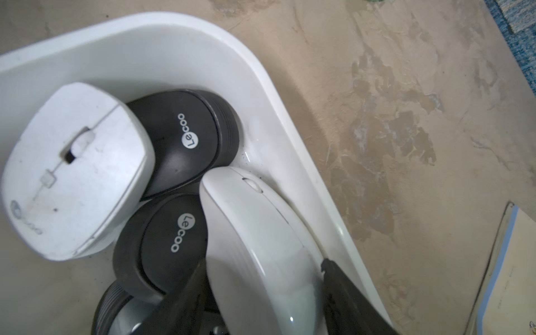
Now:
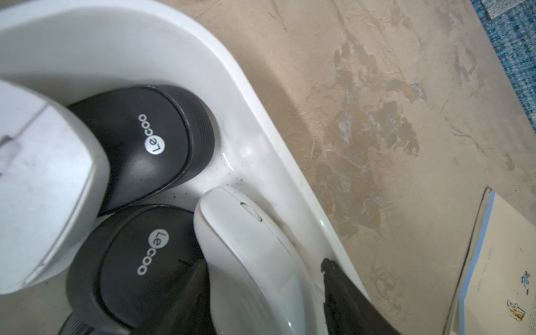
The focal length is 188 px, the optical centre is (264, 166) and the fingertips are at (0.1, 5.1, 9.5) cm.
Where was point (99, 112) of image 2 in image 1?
[147, 111]
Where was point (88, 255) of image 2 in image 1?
[129, 234]
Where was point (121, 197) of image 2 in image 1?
[159, 185]
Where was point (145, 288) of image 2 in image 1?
[179, 264]
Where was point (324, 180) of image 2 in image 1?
[339, 183]
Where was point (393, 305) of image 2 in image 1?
[406, 314]
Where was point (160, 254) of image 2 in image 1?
[189, 234]
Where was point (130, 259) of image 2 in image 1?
[164, 238]
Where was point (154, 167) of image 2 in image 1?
[188, 159]
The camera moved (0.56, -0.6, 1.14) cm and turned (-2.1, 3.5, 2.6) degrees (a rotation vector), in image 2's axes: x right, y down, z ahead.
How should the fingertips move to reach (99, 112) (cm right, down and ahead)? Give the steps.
Same point in image 1: (147, 111)
Lens distortion: small
With the camera's turn undone = (147, 111) rotated by (2.1, -3.5, -2.6) degrees = (126, 107)
Disparity in x = 126 - 99 = 27 px
Pixels from centre = 126 - 264 = -138 px
Depth = (focal length × move right - pixels from centre × move ahead) / disparity = (188 × 0.56 - (-138) × 1.14) / 27 = (105.28 - (-157.32)) / 27 = 262.6 / 27 = 9.7 cm
Right of the camera ≈ -8.5 cm
Down from the camera ≈ -2.6 cm
Offset = (right, down, depth) - fingertips = (-8.5, -2.6, 9.7) - (0.1, 5.1, 9.5) = (-8.6, -7.7, 0.2) cm
Between the fingers? no
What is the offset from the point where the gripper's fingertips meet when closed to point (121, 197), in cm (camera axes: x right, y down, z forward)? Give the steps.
Same point in image 1: (159, 185)
Lens distortion: small
With the camera's turn undone = (159, 185) rotated by (2.1, -3.5, -2.6) degrees = (145, 184)
Disparity in x = 145 - 121 = 24 px
Pixels from centre = 145 - 264 = -119 px
Depth = (focal length × move right - pixels from centre × move ahead) / disparity = (188 × 0.56 - (-119) × 1.14) / 24 = (105.28 - (-135.66)) / 24 = 240.94 / 24 = 10.0 cm
Right of the camera = (x - centre x) × depth / focal length = (121 - 264) × 10.0 / 188 = -7.6 cm
Down from the camera = (y - centre y) × depth / focal length = (197 - 166) × 10.0 / 188 = 1.6 cm
Offset = (right, down, depth) - fingertips = (-7.6, 1.6, 10.0) - (0.1, 5.1, 9.5) = (-7.7, -3.5, 0.5) cm
Between the fingers? no
